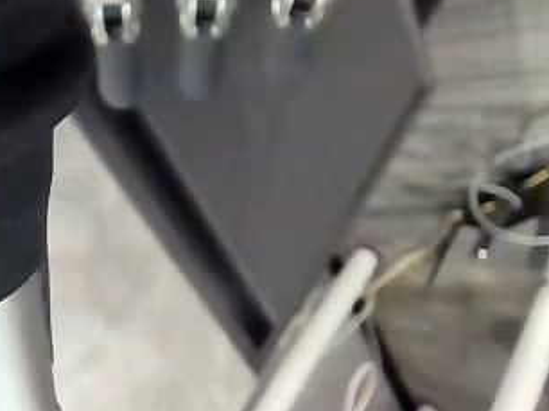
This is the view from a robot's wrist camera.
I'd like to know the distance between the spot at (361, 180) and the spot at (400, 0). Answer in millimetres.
About 168 mm.
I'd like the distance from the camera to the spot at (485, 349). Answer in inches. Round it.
Roughly 50 in.
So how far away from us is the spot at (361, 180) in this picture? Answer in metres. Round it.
That's 0.46 m.
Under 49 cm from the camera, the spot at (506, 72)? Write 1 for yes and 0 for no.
0
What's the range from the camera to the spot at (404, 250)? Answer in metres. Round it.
Depth: 1.15 m.
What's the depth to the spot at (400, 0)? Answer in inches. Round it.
The camera is 19 in from the spot at (400, 0).
